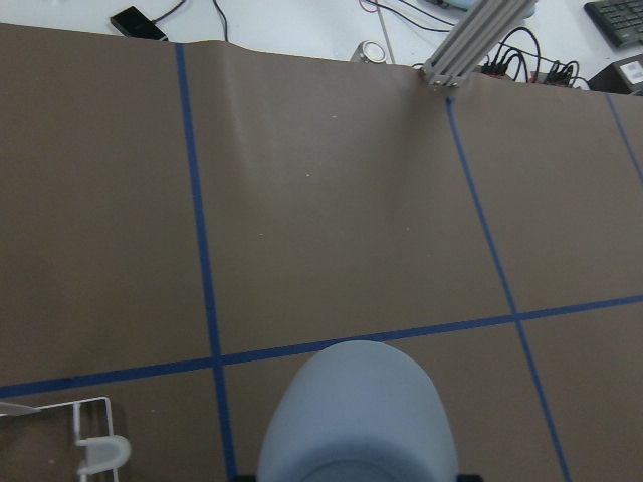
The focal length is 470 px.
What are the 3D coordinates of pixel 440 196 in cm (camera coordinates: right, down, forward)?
(16.8, -6.6, 65.7)

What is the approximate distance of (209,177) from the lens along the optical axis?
0.544 meters

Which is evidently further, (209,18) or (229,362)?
(209,18)

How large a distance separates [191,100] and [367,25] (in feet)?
1.509

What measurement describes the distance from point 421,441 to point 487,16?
61.4cm

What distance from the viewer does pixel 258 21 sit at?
78.5 centimetres

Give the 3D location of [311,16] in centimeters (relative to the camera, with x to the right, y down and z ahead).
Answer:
(-1.7, -40.5, 83.4)

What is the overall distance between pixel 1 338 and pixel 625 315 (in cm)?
80.0

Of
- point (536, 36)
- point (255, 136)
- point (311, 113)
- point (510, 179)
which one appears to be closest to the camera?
point (255, 136)

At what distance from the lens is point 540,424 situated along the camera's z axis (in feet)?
1.918

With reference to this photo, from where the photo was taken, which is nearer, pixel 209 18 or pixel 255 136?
pixel 255 136

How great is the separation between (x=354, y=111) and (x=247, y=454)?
1.488 feet

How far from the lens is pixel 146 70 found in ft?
1.844

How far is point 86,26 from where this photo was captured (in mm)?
665

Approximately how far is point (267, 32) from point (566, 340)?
2.185 ft

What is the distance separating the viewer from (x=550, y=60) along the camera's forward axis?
0.988 metres

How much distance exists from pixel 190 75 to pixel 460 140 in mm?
399

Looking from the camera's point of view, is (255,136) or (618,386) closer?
(255,136)

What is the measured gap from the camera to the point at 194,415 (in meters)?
0.453

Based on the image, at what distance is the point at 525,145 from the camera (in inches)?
29.84

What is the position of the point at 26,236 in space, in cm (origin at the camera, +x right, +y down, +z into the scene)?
(-28.9, -0.6, 45.6)

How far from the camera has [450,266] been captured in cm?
62.1

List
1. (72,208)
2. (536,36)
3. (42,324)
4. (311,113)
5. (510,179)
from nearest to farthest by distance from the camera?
(42,324), (72,208), (311,113), (510,179), (536,36)
